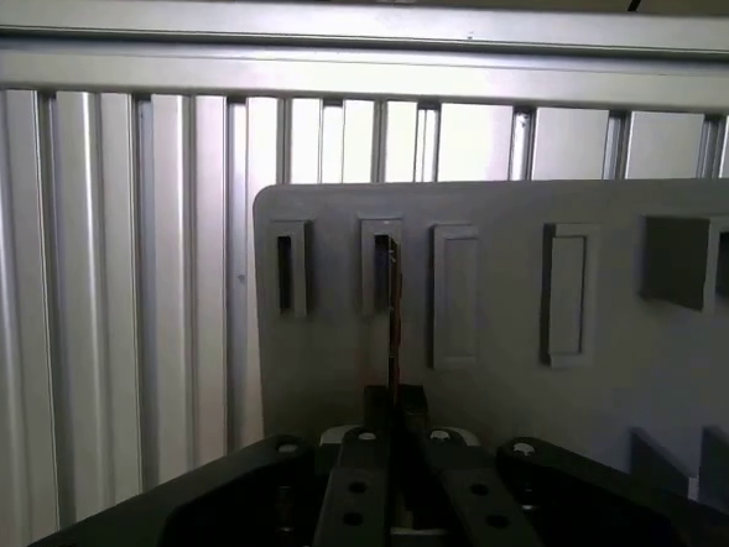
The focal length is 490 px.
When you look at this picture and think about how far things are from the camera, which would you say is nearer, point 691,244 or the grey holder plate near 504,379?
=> point 691,244
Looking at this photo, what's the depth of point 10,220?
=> 0.207 m
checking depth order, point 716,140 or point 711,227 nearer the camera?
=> point 711,227
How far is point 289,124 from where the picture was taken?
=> 0.202 m
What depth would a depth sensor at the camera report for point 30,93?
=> 0.199 m
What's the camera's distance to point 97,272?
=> 0.210 m
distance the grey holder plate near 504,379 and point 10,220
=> 0.223 m
